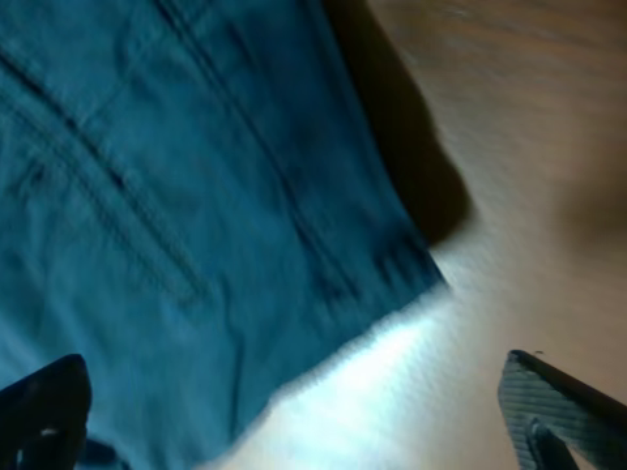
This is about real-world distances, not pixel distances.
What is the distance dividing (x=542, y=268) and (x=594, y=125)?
40mm

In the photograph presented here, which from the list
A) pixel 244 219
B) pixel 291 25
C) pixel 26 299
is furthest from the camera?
pixel 26 299

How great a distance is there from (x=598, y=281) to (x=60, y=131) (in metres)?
0.17

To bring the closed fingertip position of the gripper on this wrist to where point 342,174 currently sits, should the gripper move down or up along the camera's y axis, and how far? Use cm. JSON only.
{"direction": "up", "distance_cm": 5.2}

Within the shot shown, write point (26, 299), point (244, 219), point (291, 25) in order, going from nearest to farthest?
point (291, 25)
point (244, 219)
point (26, 299)

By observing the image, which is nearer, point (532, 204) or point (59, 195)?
point (532, 204)

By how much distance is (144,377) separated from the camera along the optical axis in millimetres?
180

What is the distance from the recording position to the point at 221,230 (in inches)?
5.51

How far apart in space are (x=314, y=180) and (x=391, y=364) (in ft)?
0.25

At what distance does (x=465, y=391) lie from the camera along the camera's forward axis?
0.15m

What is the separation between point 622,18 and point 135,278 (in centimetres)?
16.1

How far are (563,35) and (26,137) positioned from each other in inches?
6.31

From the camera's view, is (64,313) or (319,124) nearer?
(319,124)

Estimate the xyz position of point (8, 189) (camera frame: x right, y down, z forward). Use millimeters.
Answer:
(-112, -17, 148)

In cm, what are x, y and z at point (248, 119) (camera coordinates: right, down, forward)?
(-1.9, -3.4, 12.2)

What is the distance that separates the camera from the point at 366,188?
124 millimetres

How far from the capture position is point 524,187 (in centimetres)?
11.4

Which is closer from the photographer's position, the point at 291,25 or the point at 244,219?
the point at 291,25

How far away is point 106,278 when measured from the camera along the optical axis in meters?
0.16

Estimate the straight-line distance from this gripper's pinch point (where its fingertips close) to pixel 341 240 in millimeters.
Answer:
50

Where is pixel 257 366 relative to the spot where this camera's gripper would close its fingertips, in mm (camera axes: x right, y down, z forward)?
(-16, 16, 68)

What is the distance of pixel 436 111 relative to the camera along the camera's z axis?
11.3cm

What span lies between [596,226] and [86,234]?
16.2 cm

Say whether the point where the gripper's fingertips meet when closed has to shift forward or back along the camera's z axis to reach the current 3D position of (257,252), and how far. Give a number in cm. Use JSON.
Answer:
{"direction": "forward", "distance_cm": 4.4}

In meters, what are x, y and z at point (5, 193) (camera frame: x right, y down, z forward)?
(-0.113, -0.015, 0.149)

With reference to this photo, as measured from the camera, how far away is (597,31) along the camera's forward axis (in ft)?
0.31

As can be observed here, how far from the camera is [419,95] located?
0.11 m
